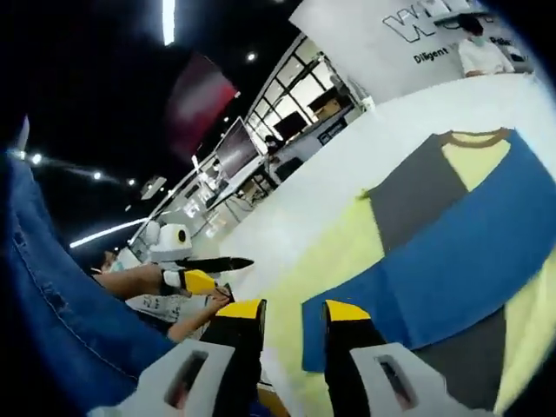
Estimate the distance from the camera to pixel (273, 320). Report lengths in mm. Roughly is fine.
=> 210
So how far is pixel (272, 200) from pixel (353, 195), in mm? Roughly is fine.
=> 436
Say which is nearer to the lens: pixel (412, 168) or pixel (260, 274).
=> pixel (412, 168)
Find the distance between pixel (272, 200) and the camera. Report lengths in mm. Roughly is fine.
=> 688
How much farther away does pixel (353, 195) sit than pixel (420, 326), in mm? Roughly is fine.
=> 200
